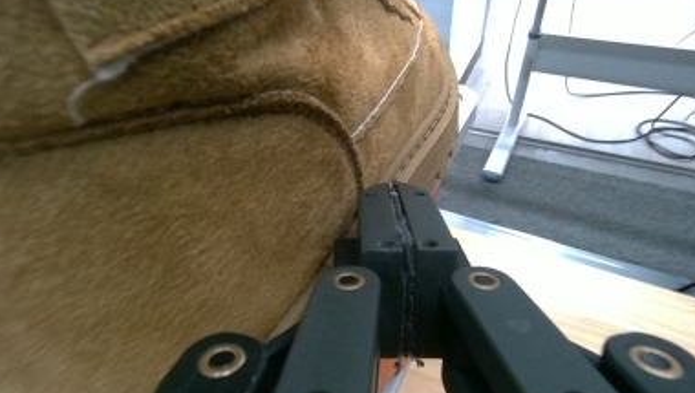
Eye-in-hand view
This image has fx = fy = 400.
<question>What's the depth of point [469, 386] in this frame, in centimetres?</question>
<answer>6.7 centimetres from the camera.</answer>
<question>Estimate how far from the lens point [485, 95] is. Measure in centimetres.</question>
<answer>Roughly 181.5 centimetres.</answer>
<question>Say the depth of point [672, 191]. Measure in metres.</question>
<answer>Somewhere near 1.295 metres.</answer>
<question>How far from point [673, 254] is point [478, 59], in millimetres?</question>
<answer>About 1362 millimetres, straight-line.</answer>
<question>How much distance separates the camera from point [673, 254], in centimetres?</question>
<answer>110.8 centimetres or so.</answer>
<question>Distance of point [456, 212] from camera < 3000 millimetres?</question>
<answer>yes</answer>
